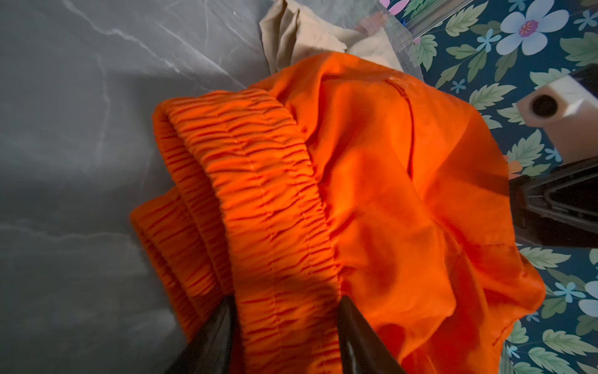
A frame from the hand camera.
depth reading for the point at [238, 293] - 71 millimeters.
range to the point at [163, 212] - 84 millimeters.
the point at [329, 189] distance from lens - 91 millimeters.
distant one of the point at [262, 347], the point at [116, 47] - The point at [116, 47].
